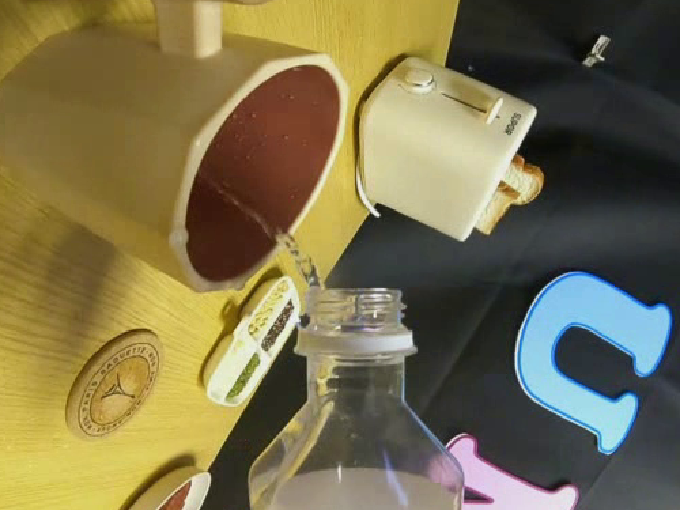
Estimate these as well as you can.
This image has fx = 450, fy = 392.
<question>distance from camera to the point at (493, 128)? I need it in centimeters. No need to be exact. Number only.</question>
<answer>41</answer>
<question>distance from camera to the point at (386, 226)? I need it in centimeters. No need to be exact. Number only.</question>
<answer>81</answer>
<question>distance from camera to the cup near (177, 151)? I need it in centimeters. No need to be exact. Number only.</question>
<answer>8</answer>
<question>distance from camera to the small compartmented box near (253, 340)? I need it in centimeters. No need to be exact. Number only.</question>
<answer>44</answer>
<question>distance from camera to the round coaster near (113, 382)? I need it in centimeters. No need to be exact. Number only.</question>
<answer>25</answer>
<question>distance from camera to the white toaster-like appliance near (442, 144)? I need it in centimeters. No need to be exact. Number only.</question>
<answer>42</answer>
